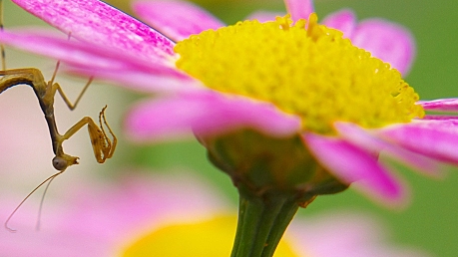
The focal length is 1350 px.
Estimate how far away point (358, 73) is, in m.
0.08
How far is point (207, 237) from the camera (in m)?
0.12
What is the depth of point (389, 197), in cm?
7.0
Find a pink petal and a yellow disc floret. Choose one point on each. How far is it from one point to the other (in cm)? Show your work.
Pink petal: pixel (90, 59), depth ≈ 7.5 cm
Yellow disc floret: pixel (300, 72), depth ≈ 8.1 cm
Difference in the image plane ≈ 1.2 cm
Depth difference = 8.1 - 7.5 = 0.6 cm
Distance = √(difference in the image plane² + depth difference²) = √(1.2² + 0.6²) = 1.3 cm
